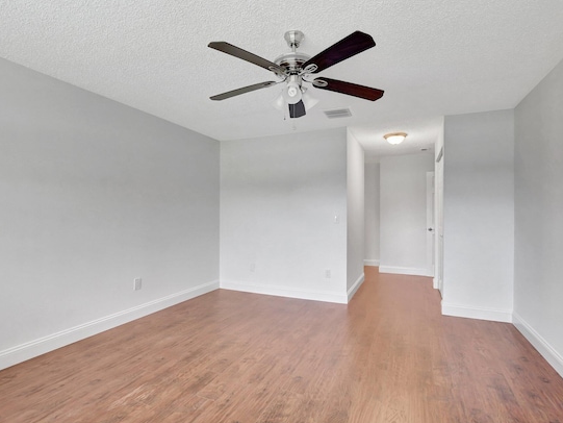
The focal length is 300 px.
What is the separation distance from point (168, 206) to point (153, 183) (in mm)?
368

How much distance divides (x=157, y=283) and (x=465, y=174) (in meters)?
4.03

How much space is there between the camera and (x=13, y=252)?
8.36 ft

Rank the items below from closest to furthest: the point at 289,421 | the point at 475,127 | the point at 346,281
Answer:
1. the point at 289,421
2. the point at 475,127
3. the point at 346,281

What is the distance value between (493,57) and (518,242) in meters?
1.99

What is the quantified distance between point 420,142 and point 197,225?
3.82 meters

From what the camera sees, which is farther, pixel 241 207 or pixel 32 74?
pixel 241 207

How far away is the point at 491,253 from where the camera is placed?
11.3 ft

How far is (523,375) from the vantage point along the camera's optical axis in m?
2.30

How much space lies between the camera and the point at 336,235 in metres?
4.26

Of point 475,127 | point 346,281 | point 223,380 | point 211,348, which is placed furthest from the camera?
point 346,281

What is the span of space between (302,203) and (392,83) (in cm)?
214

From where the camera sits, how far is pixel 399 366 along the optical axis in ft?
8.10

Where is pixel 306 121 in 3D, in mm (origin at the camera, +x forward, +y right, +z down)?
(4006, 331, -1181)

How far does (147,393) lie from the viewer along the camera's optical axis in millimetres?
2143

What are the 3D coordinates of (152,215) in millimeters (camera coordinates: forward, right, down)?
(3827, -1600, 47)

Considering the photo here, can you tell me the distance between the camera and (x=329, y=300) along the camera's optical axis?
428 centimetres

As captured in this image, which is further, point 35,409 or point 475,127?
point 475,127

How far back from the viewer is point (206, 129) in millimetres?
4418

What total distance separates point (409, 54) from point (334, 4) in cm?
86

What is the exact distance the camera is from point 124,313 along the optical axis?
3454 millimetres

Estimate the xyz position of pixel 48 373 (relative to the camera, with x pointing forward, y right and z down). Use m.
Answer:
(2.41, -1.82, 1.27)

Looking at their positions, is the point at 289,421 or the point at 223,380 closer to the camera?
the point at 289,421
